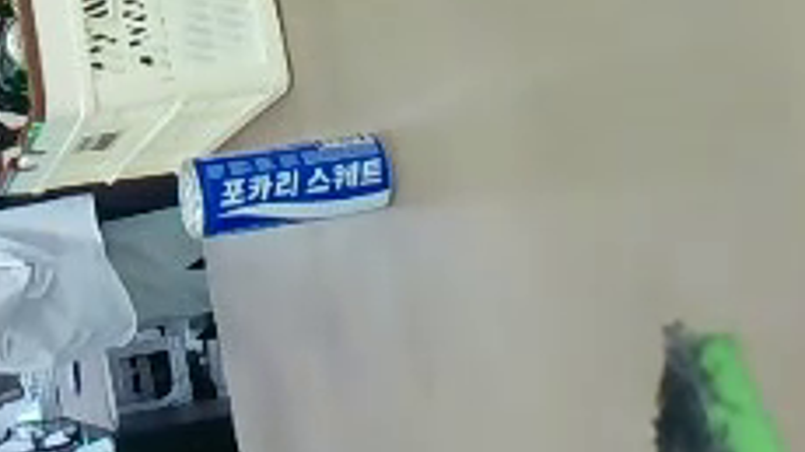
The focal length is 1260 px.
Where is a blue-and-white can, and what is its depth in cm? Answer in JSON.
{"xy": [323, 176], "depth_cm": 81.1}
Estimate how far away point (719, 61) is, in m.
0.497
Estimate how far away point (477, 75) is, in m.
0.696
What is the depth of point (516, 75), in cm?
65.7
